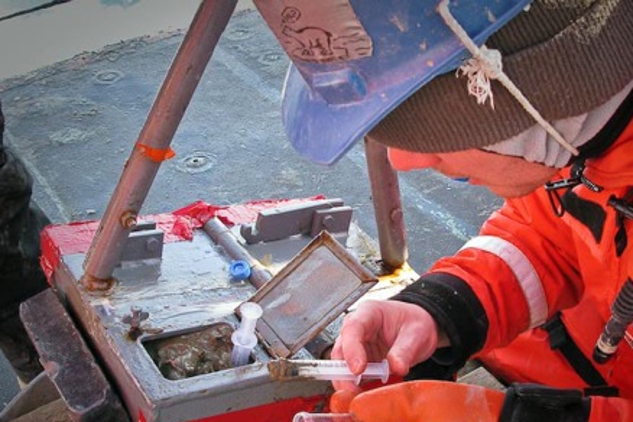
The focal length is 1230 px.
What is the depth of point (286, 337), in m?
1.283
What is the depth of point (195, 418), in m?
1.208
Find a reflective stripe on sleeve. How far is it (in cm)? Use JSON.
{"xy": [519, 272], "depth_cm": 136.7}
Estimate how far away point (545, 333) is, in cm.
143.9
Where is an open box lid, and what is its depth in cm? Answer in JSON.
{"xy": [309, 295], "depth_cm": 130.8}
